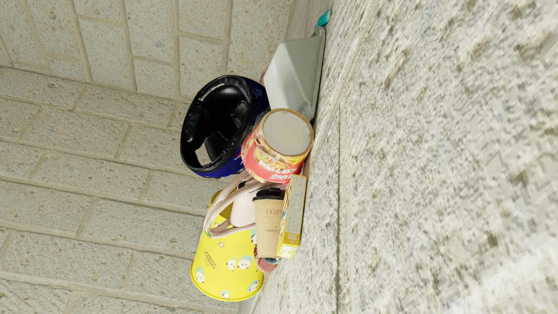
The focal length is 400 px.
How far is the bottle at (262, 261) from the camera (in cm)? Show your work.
Edge pixels: (254, 249), (276, 268)
Actual size across the line of sight ≈ 7.3 cm
Size in the image = √((276 − 254)² + (268 − 249)²) = 29 px
Distance = focal length × actual size / size in the image = 400 × 7.3 / 29 = 100.7 cm
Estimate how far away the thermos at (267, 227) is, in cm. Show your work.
Edge pixels: (269, 187), (263, 258)
Actual size across the line of sight ≈ 15.0 cm
Size in the image = √((269 − 263)² + (258 − 187)²) = 71 px
Distance = focal length × actual size / size in the image = 400 × 15.0 / 71 = 84.5 cm
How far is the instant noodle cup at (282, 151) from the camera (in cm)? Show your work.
Edge pixels: (303, 116), (254, 178)
Actual size across the line of sight ≈ 15.9 cm
Size in the image = √((303 − 254)² + (178 − 116)²) = 79 px
Distance = focal length × actual size / size in the image = 400 × 15.9 / 79 = 80.5 cm
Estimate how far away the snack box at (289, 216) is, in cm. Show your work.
Edge pixels: (298, 174), (286, 258)
Actual size across the line of sight ≈ 16.0 cm
Size in the image = √((298 − 286)² + (258 − 174)²) = 85 px
Distance = focal length × actual size / size in the image = 400 × 16.0 / 85 = 75.3 cm
